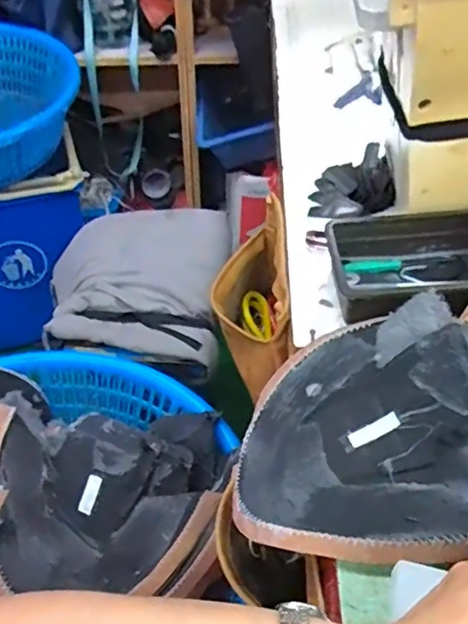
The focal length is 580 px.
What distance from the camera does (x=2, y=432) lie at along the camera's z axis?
54.5 cm

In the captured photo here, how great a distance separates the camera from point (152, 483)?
0.617 meters

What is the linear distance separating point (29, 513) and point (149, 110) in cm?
154.0

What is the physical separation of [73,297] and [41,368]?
0.762 ft

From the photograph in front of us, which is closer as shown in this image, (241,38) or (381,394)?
(381,394)

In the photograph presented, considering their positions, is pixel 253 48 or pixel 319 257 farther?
pixel 253 48

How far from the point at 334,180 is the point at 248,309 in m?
0.205

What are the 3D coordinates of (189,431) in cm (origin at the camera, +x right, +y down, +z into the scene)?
(-5.5, 14.9, 69.4)

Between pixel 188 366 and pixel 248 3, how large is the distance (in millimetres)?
896

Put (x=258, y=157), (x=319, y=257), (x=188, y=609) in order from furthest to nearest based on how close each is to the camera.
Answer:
(x=258, y=157) > (x=319, y=257) > (x=188, y=609)

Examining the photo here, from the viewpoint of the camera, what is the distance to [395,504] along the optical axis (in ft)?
1.397

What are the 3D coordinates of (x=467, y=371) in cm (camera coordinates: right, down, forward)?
(17.8, 4.8, 44.5)

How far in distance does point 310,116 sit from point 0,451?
0.665 metres

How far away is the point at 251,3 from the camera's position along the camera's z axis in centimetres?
141.7

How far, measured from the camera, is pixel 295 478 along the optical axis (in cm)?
46.1

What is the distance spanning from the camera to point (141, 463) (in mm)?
606

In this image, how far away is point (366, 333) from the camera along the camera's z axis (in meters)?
0.545

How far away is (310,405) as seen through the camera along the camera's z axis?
51.0 cm

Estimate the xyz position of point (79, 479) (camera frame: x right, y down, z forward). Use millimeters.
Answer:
(-159, 173, 566)

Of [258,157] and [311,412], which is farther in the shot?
[258,157]

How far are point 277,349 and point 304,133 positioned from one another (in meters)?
0.380

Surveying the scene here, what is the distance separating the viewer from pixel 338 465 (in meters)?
0.455

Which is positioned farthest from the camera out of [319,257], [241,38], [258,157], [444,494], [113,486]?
[258,157]
